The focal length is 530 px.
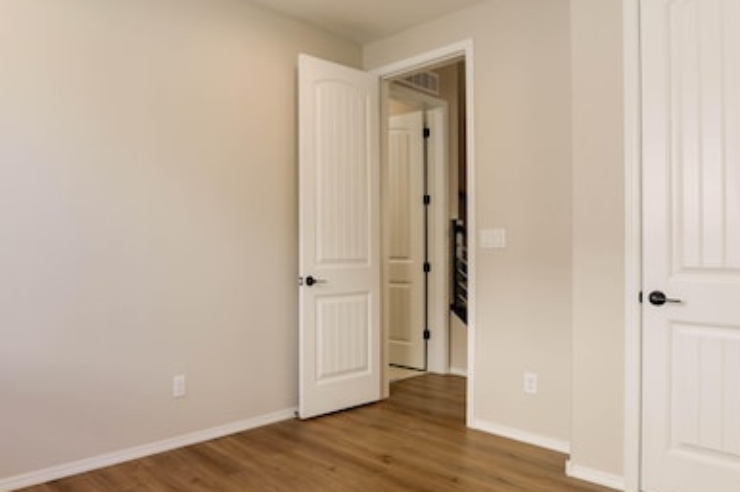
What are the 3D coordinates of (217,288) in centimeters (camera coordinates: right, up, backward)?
(-95, -26, -317)

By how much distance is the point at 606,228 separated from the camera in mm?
2817

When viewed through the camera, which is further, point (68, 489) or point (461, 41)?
point (461, 41)

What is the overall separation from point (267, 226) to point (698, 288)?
231 cm

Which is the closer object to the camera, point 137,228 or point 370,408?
point 137,228

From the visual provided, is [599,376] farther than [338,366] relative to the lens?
No

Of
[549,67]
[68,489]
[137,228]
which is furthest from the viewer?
[549,67]

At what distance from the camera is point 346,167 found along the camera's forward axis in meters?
3.82

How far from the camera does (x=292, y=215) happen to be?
364 centimetres

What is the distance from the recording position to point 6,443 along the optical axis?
2.26 m

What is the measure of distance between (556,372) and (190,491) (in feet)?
7.04

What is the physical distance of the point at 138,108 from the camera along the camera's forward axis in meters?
2.80

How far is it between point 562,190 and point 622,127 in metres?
0.55

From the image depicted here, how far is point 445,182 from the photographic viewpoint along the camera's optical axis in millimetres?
5141

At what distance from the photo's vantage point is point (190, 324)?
9.91 ft

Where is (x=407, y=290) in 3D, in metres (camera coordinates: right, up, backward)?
(0.33, -0.44, -5.26)

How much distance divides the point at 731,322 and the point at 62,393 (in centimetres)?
308

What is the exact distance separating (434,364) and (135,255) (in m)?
3.20

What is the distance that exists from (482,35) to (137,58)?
2129 millimetres

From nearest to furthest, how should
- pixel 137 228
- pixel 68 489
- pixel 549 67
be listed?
pixel 68 489 → pixel 137 228 → pixel 549 67

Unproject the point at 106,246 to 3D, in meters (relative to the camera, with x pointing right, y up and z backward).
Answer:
(-1.40, 0.00, -2.64)

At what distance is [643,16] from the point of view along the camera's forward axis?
2729 millimetres

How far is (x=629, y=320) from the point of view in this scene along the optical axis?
8.97 ft
